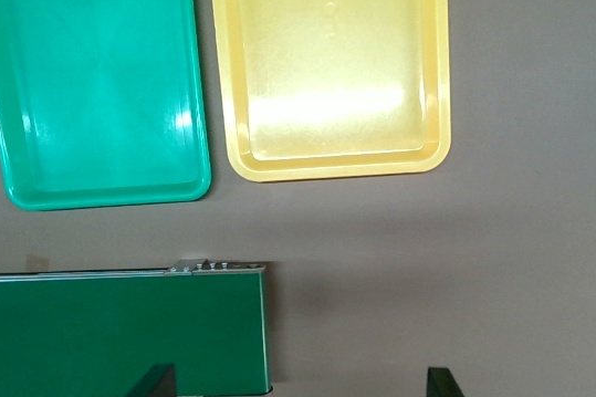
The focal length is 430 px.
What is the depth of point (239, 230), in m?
0.55
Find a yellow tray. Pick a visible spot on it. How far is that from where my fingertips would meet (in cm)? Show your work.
Where the fingertips would meet: at (305, 377), depth ≈ 16.4 cm
Yellow tray: at (334, 40), depth ≈ 51.2 cm
Ahead = object depth - fingertip depth = 51.2 - 16.4 = 34.8 cm
Right of the fingertips ≈ 1.2 cm
Down from the fingertips ≈ -27.8 cm
Distance = √(ahead² + right² + down²) = √(34.8² + 1.2² + (-27.8)²) = 44.6 cm
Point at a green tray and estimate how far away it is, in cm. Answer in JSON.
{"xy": [89, 45], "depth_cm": 51.3}
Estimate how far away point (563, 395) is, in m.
0.58
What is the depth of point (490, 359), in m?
0.57
